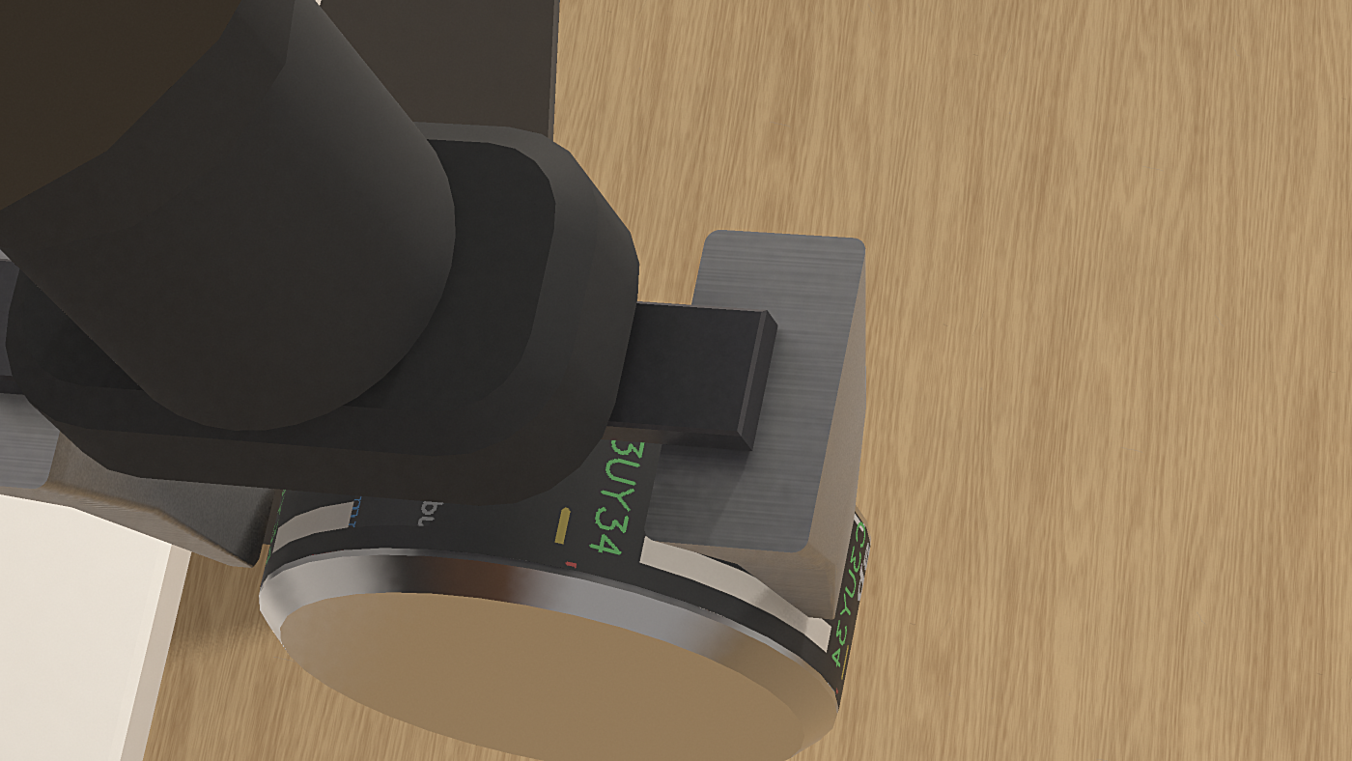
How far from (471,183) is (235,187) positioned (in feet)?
0.202

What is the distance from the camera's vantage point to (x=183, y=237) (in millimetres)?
588

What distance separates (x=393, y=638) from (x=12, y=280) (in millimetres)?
81

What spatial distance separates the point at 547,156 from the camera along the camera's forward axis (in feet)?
2.109

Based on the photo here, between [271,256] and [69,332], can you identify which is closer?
[271,256]

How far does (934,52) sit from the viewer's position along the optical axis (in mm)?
2220

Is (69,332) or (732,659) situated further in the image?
(732,659)

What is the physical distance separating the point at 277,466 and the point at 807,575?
3.03 inches

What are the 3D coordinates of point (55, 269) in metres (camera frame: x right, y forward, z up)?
(-0.072, 0.595, 0.013)

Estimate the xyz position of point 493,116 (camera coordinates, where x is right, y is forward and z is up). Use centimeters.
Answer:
(-6.5, 182.5, 9.4)

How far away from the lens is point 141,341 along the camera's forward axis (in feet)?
2.006

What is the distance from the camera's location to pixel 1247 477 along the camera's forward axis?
2.067m

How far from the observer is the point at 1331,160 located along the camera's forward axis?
86.16 inches

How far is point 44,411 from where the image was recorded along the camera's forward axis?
2.144 feet

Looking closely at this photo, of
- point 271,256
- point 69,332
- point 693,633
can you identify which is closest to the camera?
point 271,256

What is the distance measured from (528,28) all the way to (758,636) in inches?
43.08

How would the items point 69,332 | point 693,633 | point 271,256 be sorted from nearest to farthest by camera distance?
point 271,256, point 69,332, point 693,633

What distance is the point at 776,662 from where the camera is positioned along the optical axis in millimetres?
714

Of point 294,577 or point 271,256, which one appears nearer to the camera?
point 271,256

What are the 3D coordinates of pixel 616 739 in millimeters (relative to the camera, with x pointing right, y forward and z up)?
(-9, 755, -53)

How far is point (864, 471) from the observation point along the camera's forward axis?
6.755 feet

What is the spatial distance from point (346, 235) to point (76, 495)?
9.8 centimetres

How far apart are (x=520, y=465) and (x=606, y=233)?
31 millimetres
